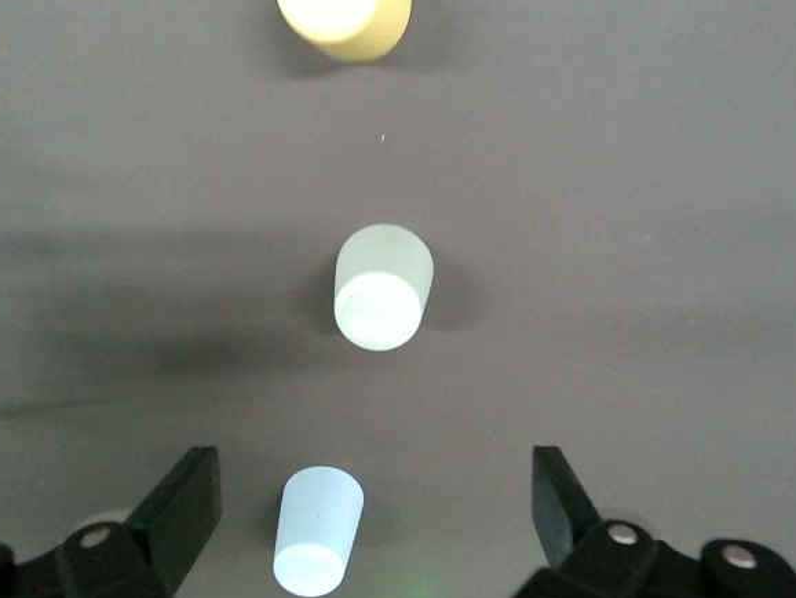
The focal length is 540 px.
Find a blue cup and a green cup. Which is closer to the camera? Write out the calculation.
Blue cup: at (320, 531), depth: about 43.2 cm
Green cup: at (383, 303), depth: about 34.1 cm
Depths: 34.1 < 43.2
Closer: green cup
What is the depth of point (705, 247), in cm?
41.8
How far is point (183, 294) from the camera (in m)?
0.43
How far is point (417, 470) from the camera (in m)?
0.49
